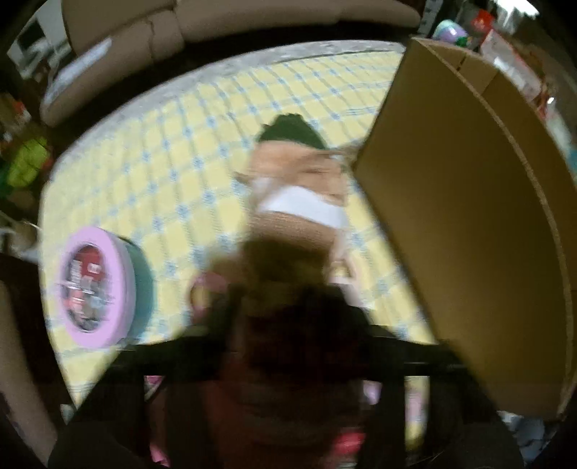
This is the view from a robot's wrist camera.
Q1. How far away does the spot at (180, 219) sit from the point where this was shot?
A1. 0.207 metres

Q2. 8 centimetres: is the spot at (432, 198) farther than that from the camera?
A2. yes

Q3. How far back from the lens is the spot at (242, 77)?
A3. 0.281 metres

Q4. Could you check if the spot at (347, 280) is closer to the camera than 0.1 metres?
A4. no

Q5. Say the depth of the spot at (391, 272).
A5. 0.200 metres

